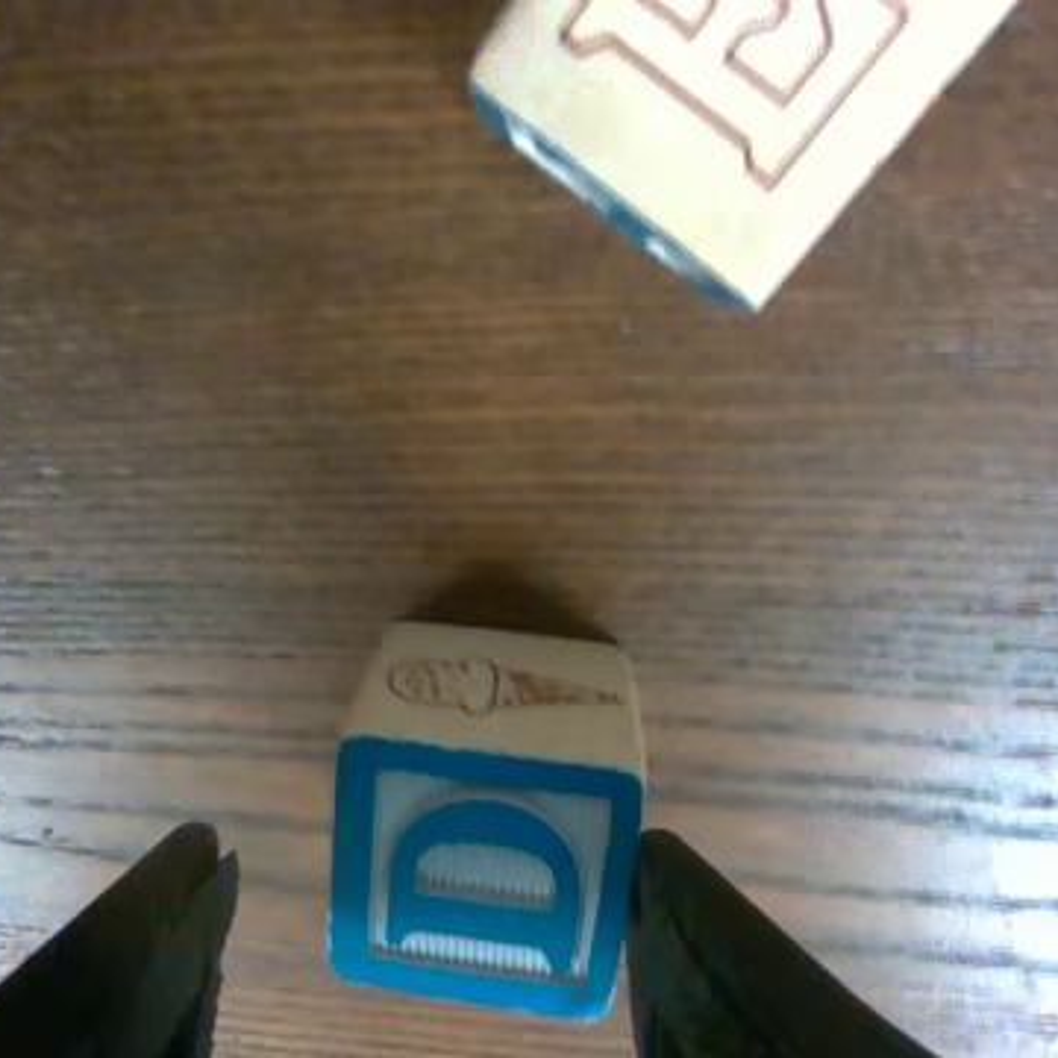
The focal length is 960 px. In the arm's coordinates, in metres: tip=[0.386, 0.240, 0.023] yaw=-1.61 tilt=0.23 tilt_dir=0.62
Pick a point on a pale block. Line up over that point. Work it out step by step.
Pale block: at (492, 753)
Going straight down, the gripper lands at: (418, 876)
Error right in the image ≈ 0.006 m
Error up in the image ≈ 0.014 m
Image right, in the arm's axes = (cos(yaw), sin(yaw)) = (cos(-1.61), sin(-1.61)) = (-0.039, -0.999)
Image up, in the arm's axes = (-sin(yaw), cos(yaw)) = (0.999, -0.039)
Move = error right × image right + error up × image up = 0.006 × (-0.039, -0.999) + 0.014 × (0.999, -0.039) = (0.014, -0.007) m
Target = tip + move = (0.386, 0.240) + (0.014, -0.007) = (0.400, 0.233) m
Length of the move = √(0.014² + (-0.007)²) = 0.016 m
Lined up already (within 0.02 m)? 0.016 < 0.02, so yes
